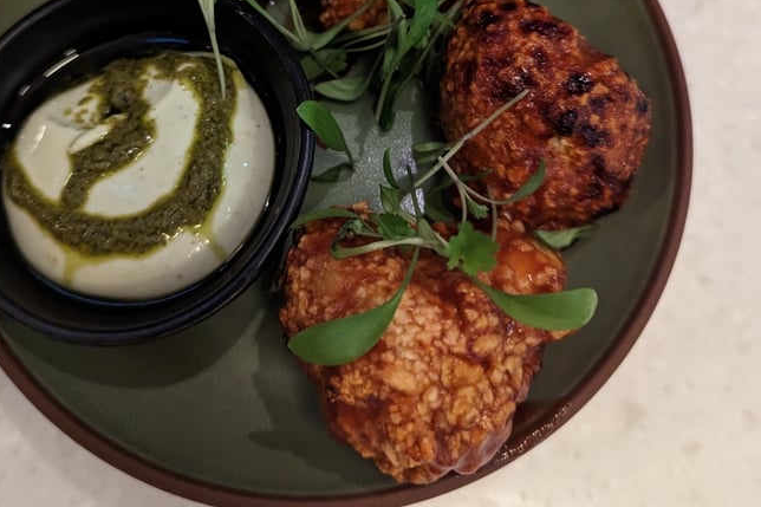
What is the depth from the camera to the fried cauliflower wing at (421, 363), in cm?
18.5
